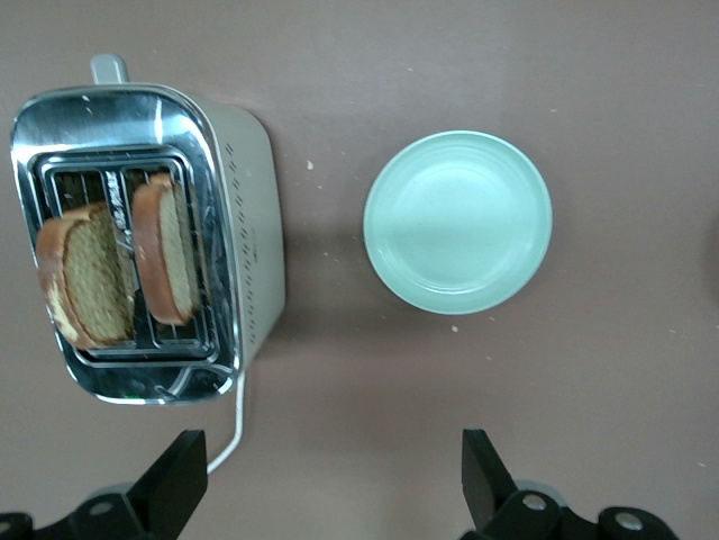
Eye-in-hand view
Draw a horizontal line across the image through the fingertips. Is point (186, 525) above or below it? below
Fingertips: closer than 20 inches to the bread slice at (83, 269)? yes
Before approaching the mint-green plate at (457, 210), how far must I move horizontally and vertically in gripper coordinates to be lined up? right by 4.5 inches; up by 4.1 inches
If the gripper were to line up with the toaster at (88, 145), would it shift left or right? left
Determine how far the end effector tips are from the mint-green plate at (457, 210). approximately 14.3 inches
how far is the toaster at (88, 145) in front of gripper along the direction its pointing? approximately 6.0 inches
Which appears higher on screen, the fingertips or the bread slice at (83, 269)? the bread slice at (83, 269)
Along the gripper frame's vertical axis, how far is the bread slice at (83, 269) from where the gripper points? up by 2.1 inches
